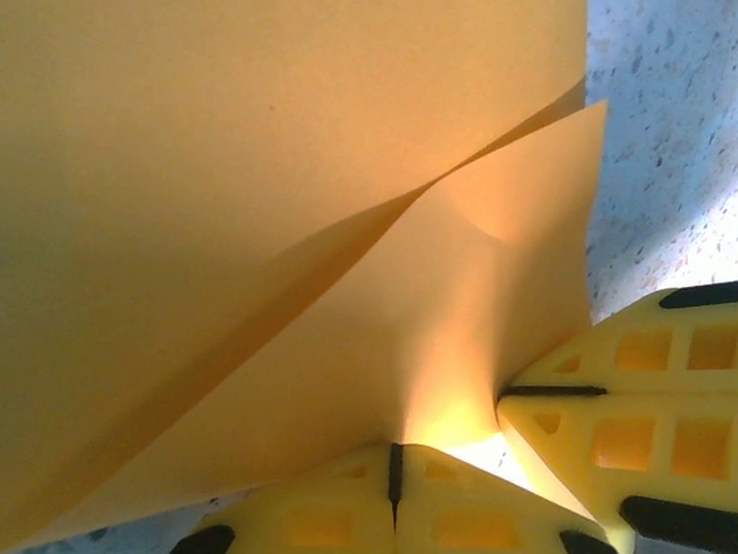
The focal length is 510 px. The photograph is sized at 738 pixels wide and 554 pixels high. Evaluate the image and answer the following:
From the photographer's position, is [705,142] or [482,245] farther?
[705,142]

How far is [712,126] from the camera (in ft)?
0.38

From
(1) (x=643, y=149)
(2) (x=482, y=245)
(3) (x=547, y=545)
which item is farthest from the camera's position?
(1) (x=643, y=149)

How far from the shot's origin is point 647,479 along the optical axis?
0.245ft

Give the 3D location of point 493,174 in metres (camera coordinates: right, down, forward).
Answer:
(0.019, -0.015, 0.077)

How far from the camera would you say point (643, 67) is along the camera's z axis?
0.297ft

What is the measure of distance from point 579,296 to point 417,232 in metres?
0.05

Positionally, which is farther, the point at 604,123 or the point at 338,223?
the point at 604,123

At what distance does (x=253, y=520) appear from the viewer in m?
0.07

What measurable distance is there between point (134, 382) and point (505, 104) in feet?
0.20

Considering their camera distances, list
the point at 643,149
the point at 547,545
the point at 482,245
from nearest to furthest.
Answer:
the point at 547,545
the point at 482,245
the point at 643,149

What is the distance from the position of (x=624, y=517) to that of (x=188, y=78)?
8.0 centimetres

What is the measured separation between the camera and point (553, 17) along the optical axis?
0.07 metres

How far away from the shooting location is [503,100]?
0.07 metres

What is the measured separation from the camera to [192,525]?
0.239 feet

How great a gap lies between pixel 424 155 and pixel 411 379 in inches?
1.47

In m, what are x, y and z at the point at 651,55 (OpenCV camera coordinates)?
(0.051, -0.040, 0.090)

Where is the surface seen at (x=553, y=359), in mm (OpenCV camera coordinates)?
(38, 17, 105)

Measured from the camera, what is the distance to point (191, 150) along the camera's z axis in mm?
52

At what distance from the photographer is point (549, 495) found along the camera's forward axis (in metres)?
0.09

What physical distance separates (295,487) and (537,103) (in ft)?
0.22

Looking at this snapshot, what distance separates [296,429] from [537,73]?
0.06 meters

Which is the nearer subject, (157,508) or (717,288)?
(157,508)
